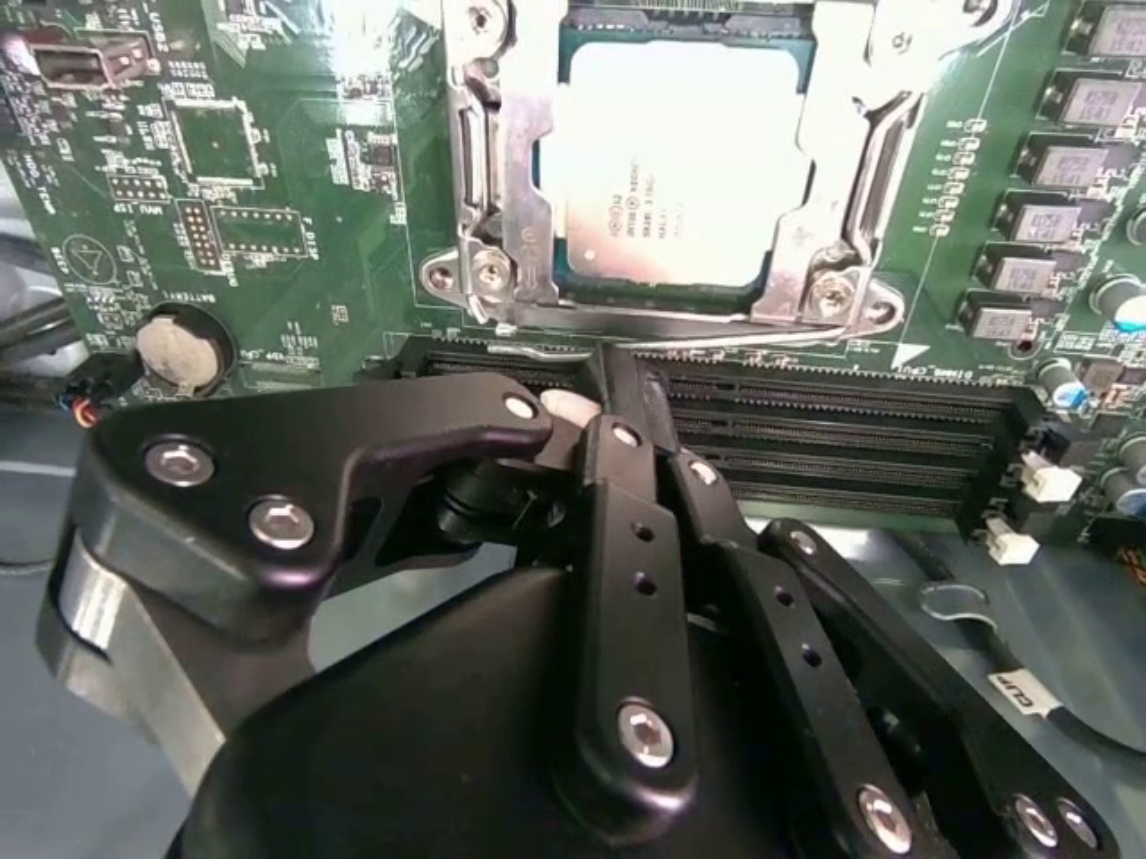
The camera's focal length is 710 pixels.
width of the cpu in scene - 4.5 cm
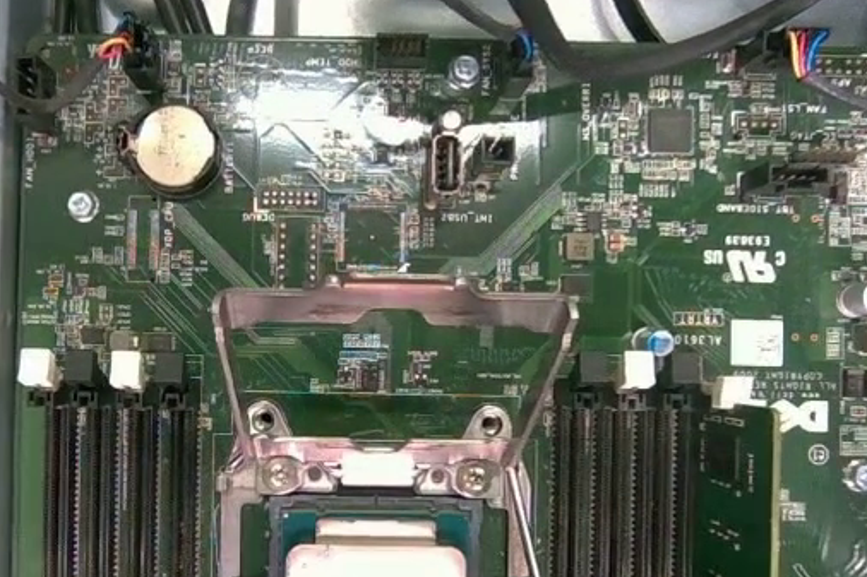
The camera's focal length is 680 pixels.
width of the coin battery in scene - 2.2 cm
